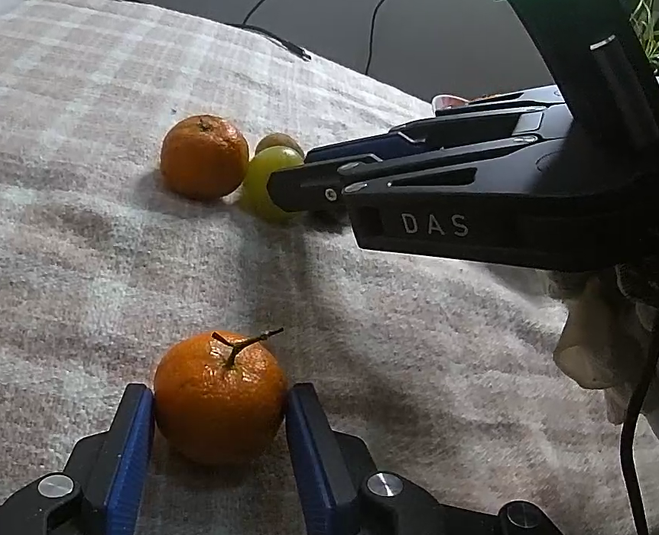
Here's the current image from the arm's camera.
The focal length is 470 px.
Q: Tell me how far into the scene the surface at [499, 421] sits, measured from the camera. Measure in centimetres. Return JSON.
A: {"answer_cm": 18.9}
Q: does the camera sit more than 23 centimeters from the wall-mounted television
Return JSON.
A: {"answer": null}
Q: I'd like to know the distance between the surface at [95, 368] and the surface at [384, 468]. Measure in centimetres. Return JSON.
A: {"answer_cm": 10.0}
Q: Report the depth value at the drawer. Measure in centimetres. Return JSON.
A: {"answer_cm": null}
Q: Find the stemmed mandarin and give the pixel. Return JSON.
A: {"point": [219, 397]}
